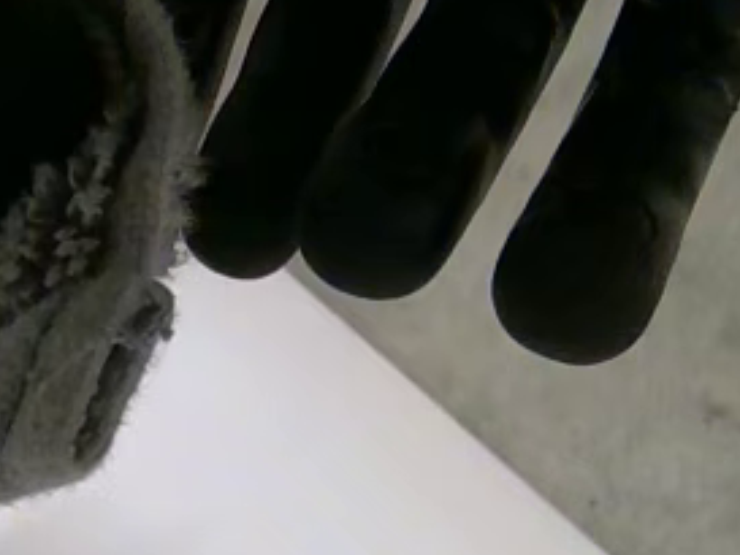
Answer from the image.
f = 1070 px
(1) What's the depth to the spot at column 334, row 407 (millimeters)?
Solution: 568
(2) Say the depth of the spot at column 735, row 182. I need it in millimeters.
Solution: 631
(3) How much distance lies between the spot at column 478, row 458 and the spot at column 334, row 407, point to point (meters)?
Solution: 0.121
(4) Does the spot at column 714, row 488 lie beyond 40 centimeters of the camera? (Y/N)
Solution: Y
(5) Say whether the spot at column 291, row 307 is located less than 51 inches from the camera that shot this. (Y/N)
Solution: Y
